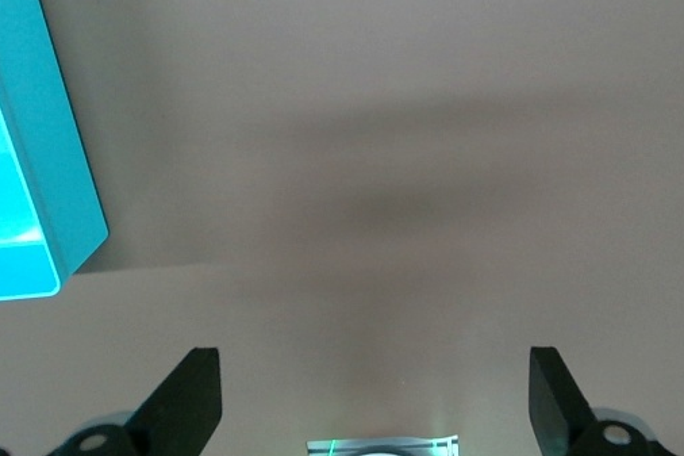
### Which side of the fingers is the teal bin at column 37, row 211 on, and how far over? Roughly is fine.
32 cm left.

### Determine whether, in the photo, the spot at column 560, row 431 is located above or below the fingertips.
Below.

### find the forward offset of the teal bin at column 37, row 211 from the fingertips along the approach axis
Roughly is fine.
Roughly 30 cm.

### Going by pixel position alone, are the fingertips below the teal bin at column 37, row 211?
Yes.

